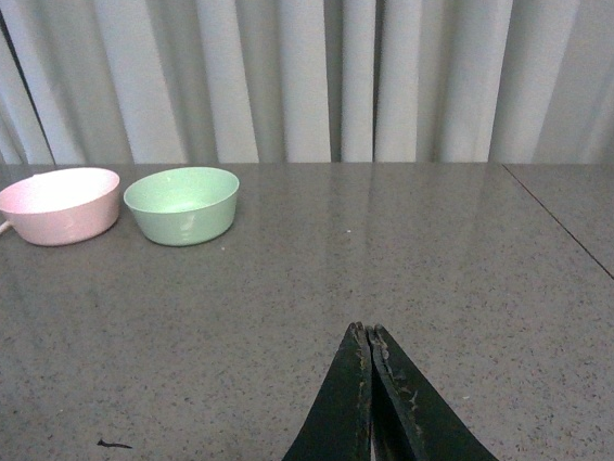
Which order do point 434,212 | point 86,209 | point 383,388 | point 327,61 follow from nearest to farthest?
point 383,388, point 86,209, point 434,212, point 327,61

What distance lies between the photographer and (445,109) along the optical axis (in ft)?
2.063

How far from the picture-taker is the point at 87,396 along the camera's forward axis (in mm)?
282

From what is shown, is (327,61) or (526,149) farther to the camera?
(526,149)

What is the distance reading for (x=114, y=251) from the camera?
440 mm

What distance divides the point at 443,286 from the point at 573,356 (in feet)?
0.365

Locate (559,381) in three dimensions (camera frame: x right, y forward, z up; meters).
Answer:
(0.169, 0.282, -0.101)

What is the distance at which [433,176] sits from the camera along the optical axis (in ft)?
1.954

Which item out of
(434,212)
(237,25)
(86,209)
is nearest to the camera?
(86,209)

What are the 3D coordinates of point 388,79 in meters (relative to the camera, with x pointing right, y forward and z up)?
(0.113, 0.593, 0.207)

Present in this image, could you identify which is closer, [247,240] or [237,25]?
[247,240]

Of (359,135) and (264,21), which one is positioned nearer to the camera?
(264,21)

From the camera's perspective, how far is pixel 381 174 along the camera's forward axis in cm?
60.5

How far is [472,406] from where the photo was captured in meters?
0.268

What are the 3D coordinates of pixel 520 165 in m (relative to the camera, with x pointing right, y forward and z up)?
(0.313, 0.626, 0.096)

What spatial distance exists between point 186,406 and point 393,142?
0.485 metres

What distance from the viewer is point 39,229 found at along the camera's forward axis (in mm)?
428

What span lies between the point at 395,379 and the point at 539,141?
0.680 m

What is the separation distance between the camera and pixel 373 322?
0.338m

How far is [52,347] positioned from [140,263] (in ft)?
0.379

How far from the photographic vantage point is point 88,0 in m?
0.568

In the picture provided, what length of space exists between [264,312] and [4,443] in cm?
18.3

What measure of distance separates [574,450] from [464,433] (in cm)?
23.7
